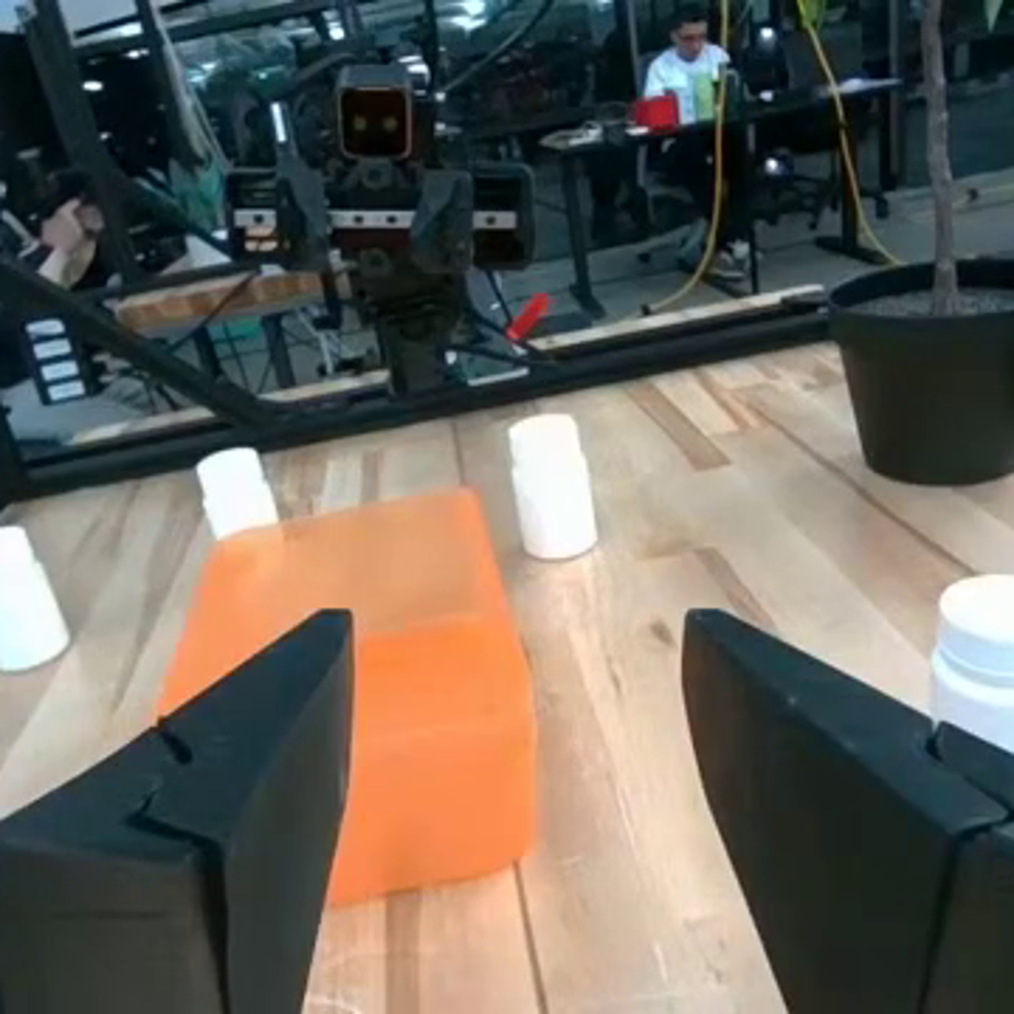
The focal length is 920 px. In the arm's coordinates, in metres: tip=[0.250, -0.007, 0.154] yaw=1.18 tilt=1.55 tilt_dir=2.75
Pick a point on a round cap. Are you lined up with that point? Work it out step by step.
Round cap: at (1009, 618)
Spot straight below the gripper: below the image
Gap right in the image ≈ 0.132 m
Gap up in the image ≈ 0.137 m
Image right, in the arm's axes = (cos(yaw), sin(yaw)) = (cos(1.18), sin(1.18)) = (0.381, 0.925)
Image up, in the arm's axes = (-sin(yaw), cos(yaw)) = (-0.925, 0.381)
Move = gap right × image right + gap up × image up = 0.132 × (0.381, 0.925) + 0.137 × (-0.925, 0.381) = (-0.076, 0.174) m
New position = tip + move = (0.250, -0.007) + (-0.076, 0.174) = (0.174, 0.167) m
Distance to move = √((-0.076)² + 0.174²) = 0.190 m
Lined up (within 0.02 m)? 0.190 ≥ 0.02, so no
